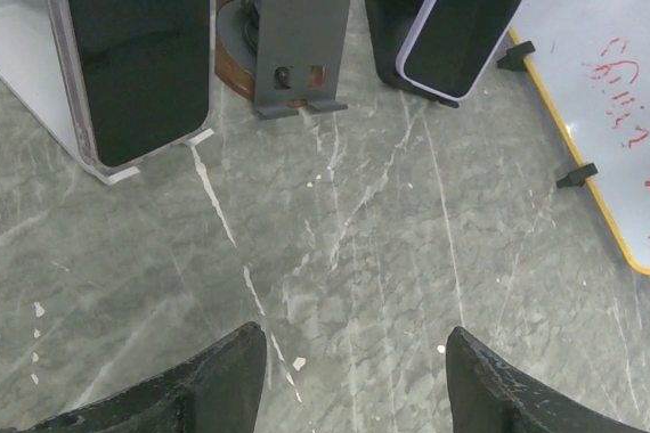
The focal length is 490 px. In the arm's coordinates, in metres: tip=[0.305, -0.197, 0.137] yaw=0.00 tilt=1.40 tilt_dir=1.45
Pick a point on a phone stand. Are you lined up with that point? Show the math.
Phone stand: at (1, 25)
Where the gripper would land, going straight down: (215, 410)
Gap right in the image ≈ -0.142 m
Gap up in the image ≈ 0.173 m
Image right, in the arm's axes = (cos(yaw), sin(yaw)) = (cos(0.00), sin(0.00)) = (1.000, 0.000)
Image up, in the arm's axes = (-sin(yaw), cos(yaw)) = (0.000, 1.000)
Move = gap right × image right + gap up × image up = -0.142 × (1.000, 0.000) + 0.173 × (0.000, 1.000) = (-0.142, 0.173) m
Goal = tip + move = (0.305, -0.197) + (-0.142, 0.173) = (0.163, -0.024) m
Length of the move = √((-0.142)² + 0.173²) = 0.224 m
Lined up (within 0.02 m)? 0.224 ≥ 0.02, so no
